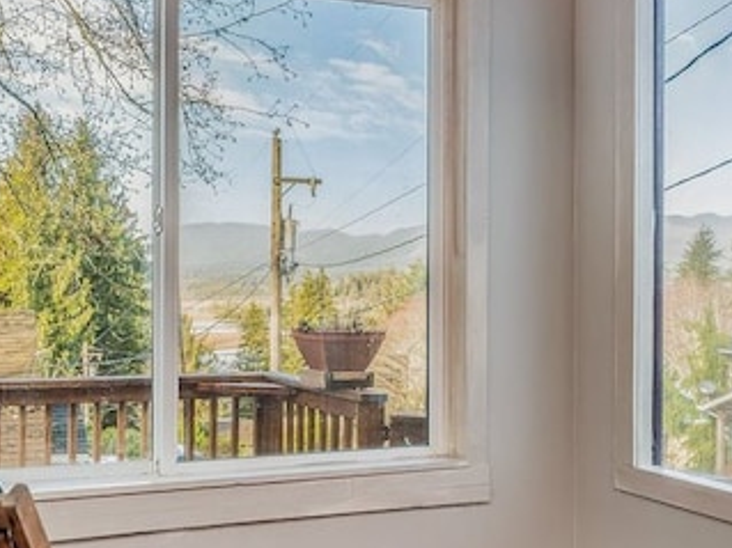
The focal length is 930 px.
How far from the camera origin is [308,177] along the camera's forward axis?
2.74 metres

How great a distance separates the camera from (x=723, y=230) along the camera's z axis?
104 inches

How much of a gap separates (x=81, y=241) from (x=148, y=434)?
560 millimetres

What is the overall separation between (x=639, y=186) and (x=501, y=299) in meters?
0.51

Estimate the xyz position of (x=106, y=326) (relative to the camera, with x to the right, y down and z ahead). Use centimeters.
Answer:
(-70, 14, 246)

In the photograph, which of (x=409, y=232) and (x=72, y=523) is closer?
(x=72, y=523)

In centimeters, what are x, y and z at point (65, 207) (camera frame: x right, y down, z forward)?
(-80, -18, 240)

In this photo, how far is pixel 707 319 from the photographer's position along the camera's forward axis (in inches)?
106

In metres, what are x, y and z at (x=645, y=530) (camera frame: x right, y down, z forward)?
(0.79, 0.74, 2.80)

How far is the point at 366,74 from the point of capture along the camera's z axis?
283 centimetres

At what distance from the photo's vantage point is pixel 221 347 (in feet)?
8.62

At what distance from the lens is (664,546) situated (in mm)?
2744

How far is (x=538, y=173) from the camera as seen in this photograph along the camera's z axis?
9.83 ft

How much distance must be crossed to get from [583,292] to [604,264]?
127 millimetres

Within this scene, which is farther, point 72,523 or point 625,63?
point 625,63

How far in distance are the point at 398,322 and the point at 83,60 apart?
3.98 ft

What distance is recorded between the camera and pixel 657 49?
9.25ft

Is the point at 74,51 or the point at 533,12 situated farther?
the point at 533,12

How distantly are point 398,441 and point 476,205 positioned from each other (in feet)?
2.49

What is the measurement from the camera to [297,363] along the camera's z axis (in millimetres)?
2747

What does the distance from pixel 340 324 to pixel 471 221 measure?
1.67ft
